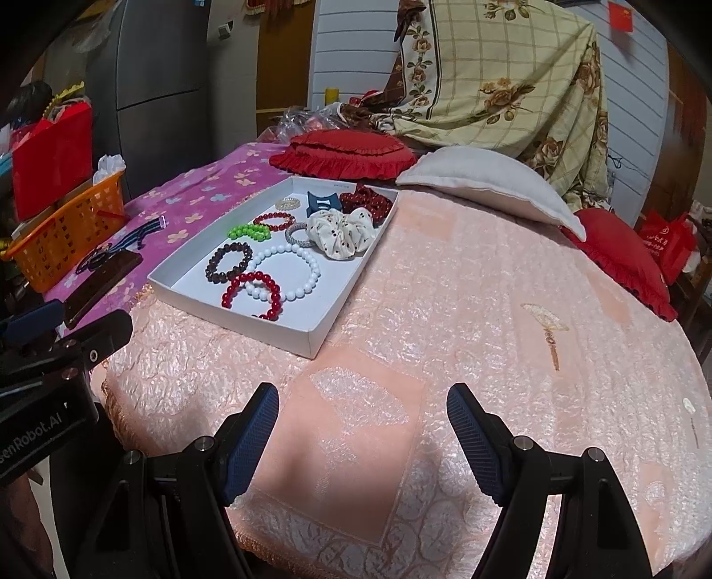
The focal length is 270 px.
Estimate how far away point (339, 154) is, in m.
0.523
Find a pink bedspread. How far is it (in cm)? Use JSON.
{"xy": [364, 485], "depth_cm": 15.2}
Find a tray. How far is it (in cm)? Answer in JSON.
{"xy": [186, 282], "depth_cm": 27.6}
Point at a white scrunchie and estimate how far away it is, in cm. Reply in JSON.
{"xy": [342, 236], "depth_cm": 30.9}
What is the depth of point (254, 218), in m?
0.397
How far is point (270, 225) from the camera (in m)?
0.361
